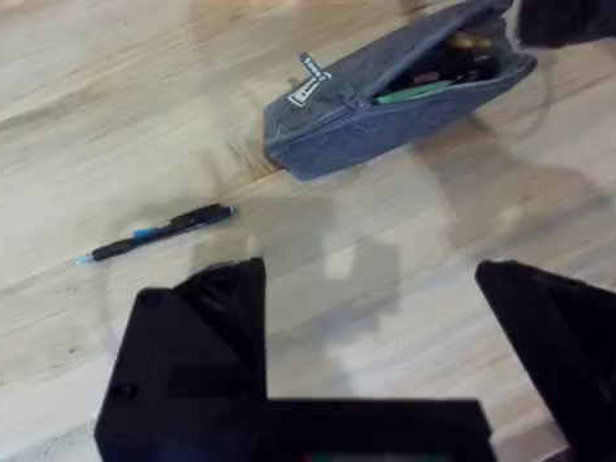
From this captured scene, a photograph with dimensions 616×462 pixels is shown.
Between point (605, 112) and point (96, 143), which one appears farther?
point (605, 112)

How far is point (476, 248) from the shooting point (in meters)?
0.465

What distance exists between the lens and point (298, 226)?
0.437 meters

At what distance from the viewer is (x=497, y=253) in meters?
0.468

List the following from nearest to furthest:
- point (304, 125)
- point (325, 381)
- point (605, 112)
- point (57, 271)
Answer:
point (304, 125) < point (57, 271) < point (325, 381) < point (605, 112)

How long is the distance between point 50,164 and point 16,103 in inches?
2.46

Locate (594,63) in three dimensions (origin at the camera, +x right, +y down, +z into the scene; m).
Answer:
(0.280, -0.164, 0.488)

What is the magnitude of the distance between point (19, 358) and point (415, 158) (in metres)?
0.405

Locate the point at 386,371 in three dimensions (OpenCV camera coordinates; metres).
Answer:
(0.074, 0.133, 0.448)

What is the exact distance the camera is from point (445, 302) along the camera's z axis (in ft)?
1.504

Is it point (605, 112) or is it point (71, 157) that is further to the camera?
point (605, 112)

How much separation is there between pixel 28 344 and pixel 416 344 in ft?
1.163

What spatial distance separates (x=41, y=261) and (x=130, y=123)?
0.146 m

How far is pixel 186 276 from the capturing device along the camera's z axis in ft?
1.375

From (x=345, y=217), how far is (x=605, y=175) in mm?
263

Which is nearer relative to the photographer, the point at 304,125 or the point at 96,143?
the point at 304,125

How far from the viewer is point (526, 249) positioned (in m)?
0.473

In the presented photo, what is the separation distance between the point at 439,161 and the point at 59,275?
36.7 centimetres

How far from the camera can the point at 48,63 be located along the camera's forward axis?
1.317 feet

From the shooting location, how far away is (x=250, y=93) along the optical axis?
43.1 centimetres

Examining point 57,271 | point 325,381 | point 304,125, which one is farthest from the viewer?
point 325,381

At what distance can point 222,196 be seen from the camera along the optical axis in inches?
16.75

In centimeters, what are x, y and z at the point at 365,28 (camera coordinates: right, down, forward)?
(5.3, -19.1, 45.0)
